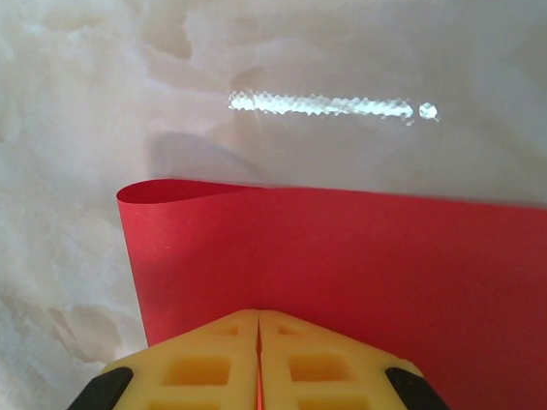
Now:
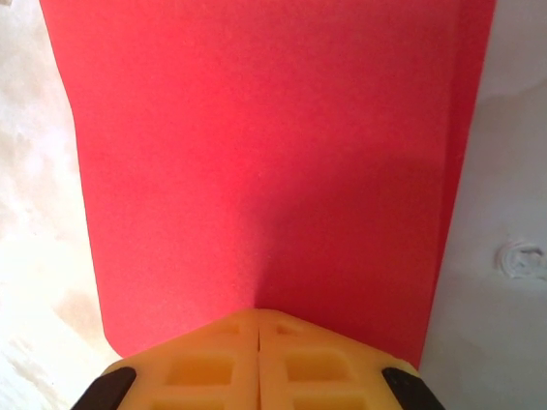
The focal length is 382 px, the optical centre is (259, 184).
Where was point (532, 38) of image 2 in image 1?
out of view
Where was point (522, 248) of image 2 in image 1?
out of view
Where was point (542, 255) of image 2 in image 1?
out of view
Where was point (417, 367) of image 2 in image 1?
on the gripper
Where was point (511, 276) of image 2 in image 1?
out of view
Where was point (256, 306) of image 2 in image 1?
moved
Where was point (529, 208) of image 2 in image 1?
out of view
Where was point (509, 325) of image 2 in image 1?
out of view
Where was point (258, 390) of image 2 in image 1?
on the gripper
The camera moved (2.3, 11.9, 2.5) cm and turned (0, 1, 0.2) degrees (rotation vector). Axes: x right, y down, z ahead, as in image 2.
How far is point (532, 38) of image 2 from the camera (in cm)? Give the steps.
Same point in image 1: out of view, so can't triangulate
Depth by eye ~ 5.4 cm
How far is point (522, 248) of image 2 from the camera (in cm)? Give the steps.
Same point in image 1: out of view, so can't triangulate
Depth by eye ~ 6.2 cm
